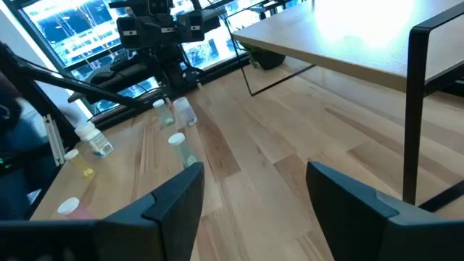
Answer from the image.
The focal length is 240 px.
Q: From the fingertips, how far forward (along the gripper axis) is the white cap at [69, 205]? In centimeters, please. No need to be exact. Write numbers in words.
A: seventeen centimetres
Q: Is the white cap at [69, 205] left or right of the gripper, and by how much? In centimeters, please. No need to be exact. Write numbers in words.
A: left by twenty-five centimetres
Q: Seen from my wrist camera, is the white cap at [69, 205] above or below my line, and how far? In centimeters, please. No need to be exact. Write numbers in words.
A: down by sixteen centimetres
